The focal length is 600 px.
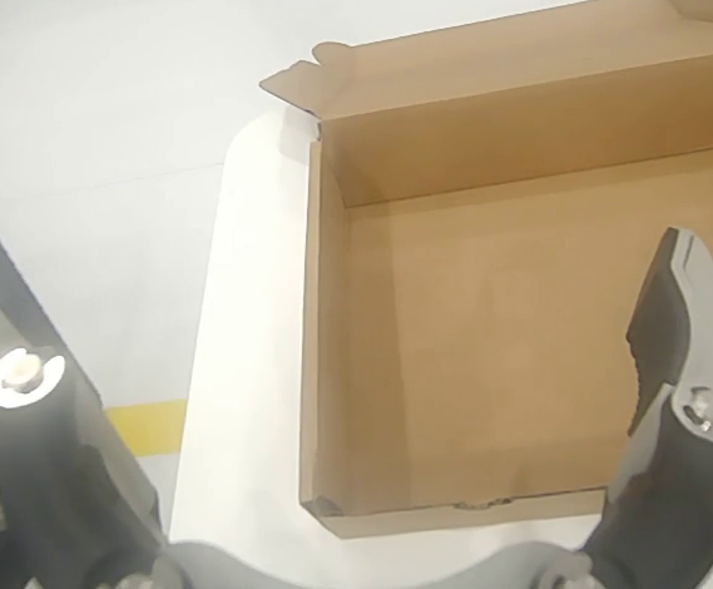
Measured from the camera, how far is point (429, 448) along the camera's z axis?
12.60 inches

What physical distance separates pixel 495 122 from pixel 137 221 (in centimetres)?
132.1

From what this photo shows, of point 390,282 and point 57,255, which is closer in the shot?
point 390,282

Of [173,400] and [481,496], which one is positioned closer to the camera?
[481,496]

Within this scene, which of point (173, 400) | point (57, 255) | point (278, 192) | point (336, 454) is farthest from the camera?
point (57, 255)

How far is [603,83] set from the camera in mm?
349

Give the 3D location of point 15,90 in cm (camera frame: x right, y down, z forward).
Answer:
(-117.2, -69.0, 197.0)

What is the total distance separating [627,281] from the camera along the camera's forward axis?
1.126 feet

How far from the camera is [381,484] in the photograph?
0.32 m

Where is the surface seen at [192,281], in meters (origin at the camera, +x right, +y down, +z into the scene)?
(-0.375, -0.031, 1.386)

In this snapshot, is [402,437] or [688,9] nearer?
[402,437]

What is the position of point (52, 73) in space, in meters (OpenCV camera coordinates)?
(-1.055, -0.756, 1.980)

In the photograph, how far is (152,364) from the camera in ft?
4.25

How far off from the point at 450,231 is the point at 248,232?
141mm

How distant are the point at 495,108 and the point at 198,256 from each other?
1152 millimetres

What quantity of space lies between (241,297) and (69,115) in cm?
174.6

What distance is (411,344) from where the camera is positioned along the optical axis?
0.35 metres

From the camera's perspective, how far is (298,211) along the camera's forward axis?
425mm

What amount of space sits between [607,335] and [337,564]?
182mm

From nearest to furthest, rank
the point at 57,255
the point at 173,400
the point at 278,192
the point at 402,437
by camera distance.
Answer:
the point at 402,437, the point at 278,192, the point at 173,400, the point at 57,255

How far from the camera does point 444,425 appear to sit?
1.064 feet

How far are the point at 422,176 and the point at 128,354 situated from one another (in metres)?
1.09

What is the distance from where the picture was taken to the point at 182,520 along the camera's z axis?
330mm
